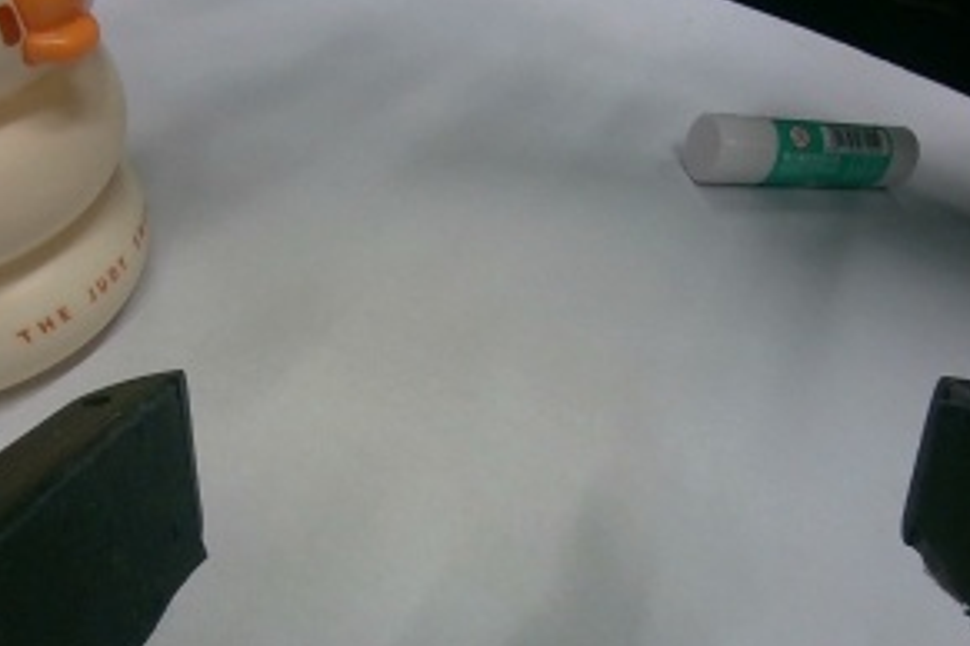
Operator: Estimate depth: the green label. [inches] Digits only.
Robot: 11.2
Operator: Teleop here, how wide is the green label so I can set the jaws (inches)? Digits only.
Robot: 0.9
